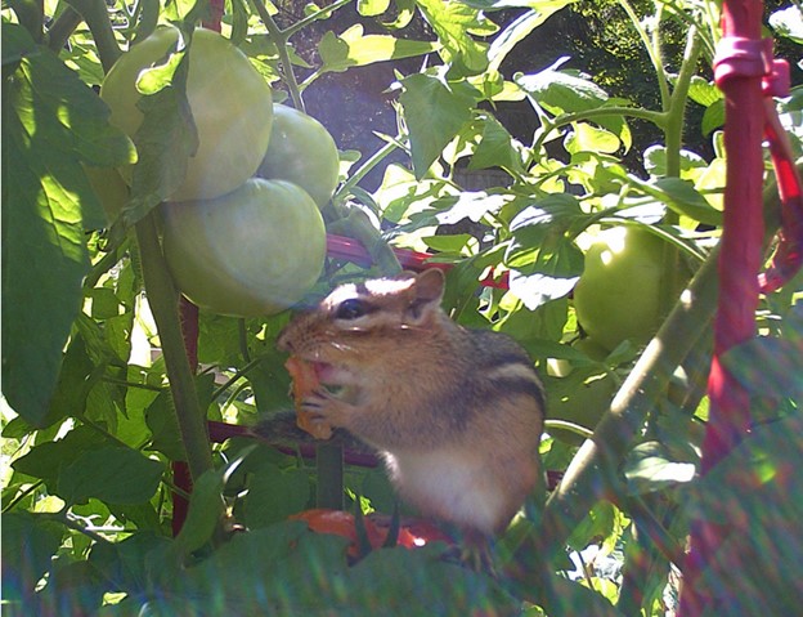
How far from the camera would you say the tomato stem at pixel (174,349) is? (Unit: meters) 0.606
Is the green tomato at pixel (210,104) further back in the scene than the point at (587,394)? no
Depth-wise, which is further back, the point at (788,513) or the unripe tomato cluster? unripe tomato cluster
Along the viewing direction, how far away is the point at (424,120)? (Unit: meters) 0.668
Tell me how far into the scene the point at (25,108) sits, measured from the camera. (Unit: meters) 0.531
Distance of the unripe tomato cluster at pixel (237,180) relative to the green tomato at pixel (210,104)? (Unit: meters) 0.033
